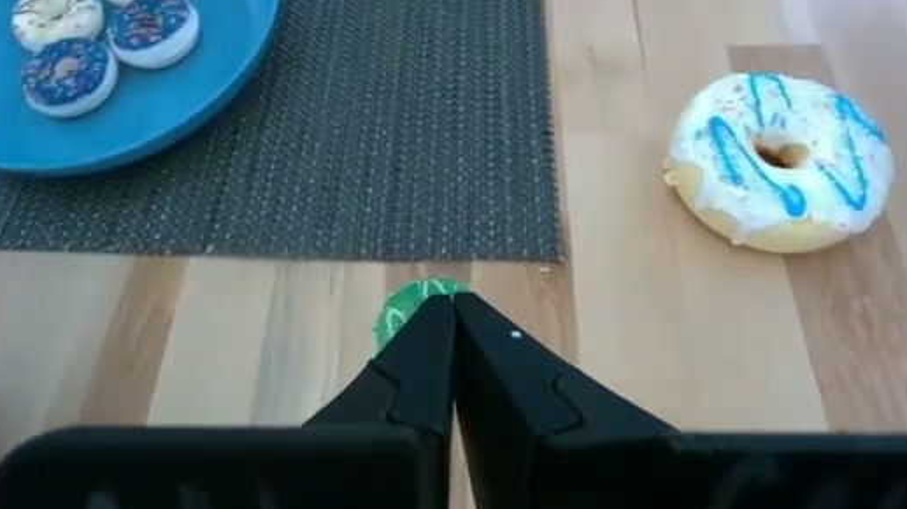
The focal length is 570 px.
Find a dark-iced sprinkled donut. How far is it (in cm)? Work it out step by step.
Pixel: (67, 69)
Edges: (27, 90), (107, 50)
Apparent span = √((107 − 27)² + (90 − 50)²) = 89 px
Actual span ≈ 4.5 cm
Depth = focal length × actual span ÷ apparent span = 570 × 4.5 ÷ 89 = 28.8 cm
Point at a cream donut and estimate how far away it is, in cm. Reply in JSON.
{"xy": [779, 153], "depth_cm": 23.5}
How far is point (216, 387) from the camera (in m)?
0.227
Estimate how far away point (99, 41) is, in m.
0.300
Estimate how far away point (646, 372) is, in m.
0.214
